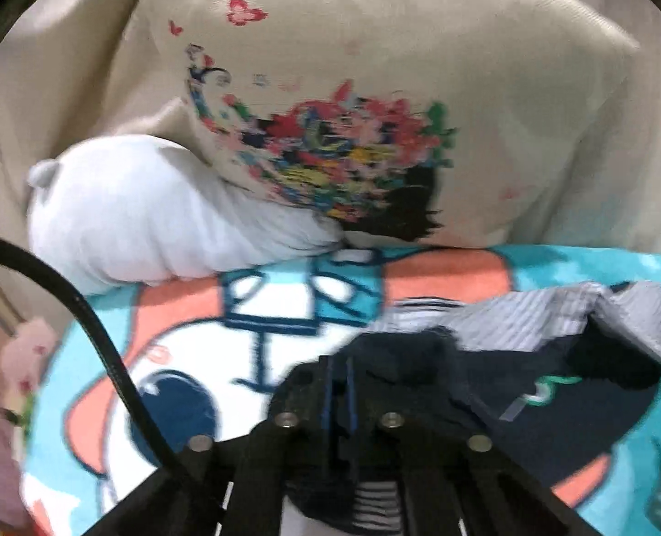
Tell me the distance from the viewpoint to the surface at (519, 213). About 22.2 centimeters from the camera.
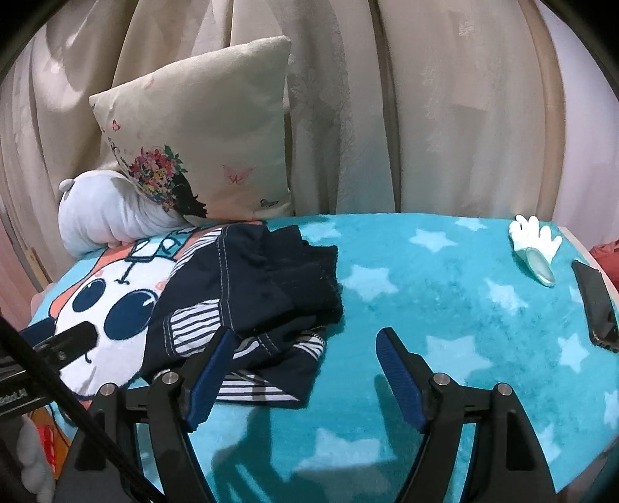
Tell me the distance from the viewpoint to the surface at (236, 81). About 20.1 centimeters from the camera.
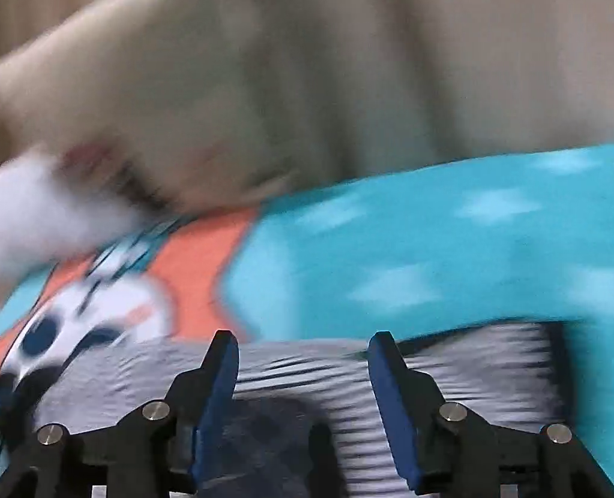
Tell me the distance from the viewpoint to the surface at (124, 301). About 38.6 centimeters from the camera.
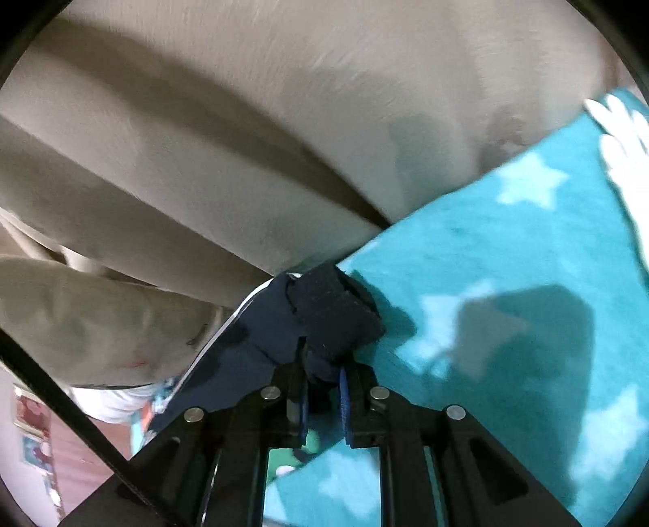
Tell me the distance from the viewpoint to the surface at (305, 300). About 12.8 centimeters from the camera.
